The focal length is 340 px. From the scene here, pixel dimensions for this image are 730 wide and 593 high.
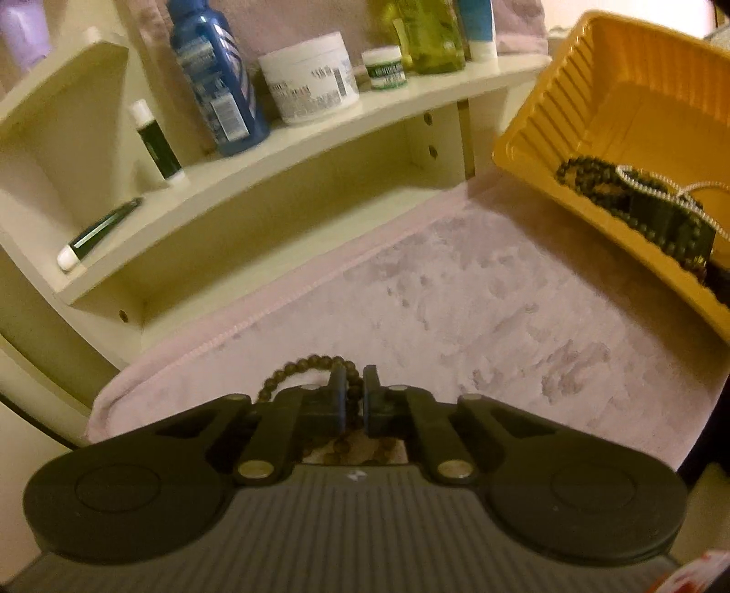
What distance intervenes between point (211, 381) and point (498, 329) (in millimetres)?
179

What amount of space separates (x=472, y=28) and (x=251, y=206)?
27.7cm

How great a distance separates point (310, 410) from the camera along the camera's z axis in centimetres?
9.3

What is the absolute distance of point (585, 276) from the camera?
182 millimetres

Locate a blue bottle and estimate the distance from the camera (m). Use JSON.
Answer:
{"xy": [210, 77], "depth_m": 0.171}

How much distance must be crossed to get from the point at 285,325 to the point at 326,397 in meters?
0.126

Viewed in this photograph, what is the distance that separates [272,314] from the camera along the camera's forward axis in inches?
9.11

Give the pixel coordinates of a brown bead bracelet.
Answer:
(292, 371)

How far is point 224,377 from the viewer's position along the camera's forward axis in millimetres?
203

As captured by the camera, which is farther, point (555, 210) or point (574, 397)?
point (555, 210)

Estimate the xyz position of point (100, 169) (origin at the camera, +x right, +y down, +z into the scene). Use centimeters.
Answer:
(-21.4, -10.1, 21.2)

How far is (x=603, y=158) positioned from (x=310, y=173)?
0.884ft

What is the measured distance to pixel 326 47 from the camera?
184 mm

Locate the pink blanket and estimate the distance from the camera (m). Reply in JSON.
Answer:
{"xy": [456, 310], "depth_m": 0.194}

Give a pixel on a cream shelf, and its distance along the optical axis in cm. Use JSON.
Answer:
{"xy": [274, 146], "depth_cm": 20.0}

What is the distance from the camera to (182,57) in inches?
6.22

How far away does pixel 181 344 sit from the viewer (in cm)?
22.7

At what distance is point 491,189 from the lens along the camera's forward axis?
264mm

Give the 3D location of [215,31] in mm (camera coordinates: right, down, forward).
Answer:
(-89, -164, 154)

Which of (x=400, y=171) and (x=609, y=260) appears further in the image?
(x=400, y=171)

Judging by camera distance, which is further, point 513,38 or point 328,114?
point 513,38
